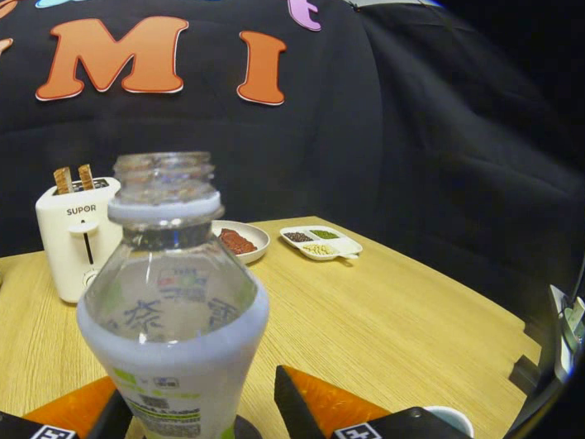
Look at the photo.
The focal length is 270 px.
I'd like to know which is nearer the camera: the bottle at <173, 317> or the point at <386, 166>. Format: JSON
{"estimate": "bottle at <173, 317>"}

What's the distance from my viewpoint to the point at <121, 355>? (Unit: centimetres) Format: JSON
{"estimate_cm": 5.4}

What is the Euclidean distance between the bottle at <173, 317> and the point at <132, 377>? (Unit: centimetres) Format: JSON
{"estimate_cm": 2.7}

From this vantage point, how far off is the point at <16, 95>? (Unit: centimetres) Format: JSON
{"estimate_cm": 28.6}

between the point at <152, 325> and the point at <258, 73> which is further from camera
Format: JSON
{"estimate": "point at <258, 73>"}

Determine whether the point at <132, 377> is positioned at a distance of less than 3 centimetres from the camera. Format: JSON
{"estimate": false}

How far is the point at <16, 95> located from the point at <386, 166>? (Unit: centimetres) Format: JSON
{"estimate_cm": 118.5}

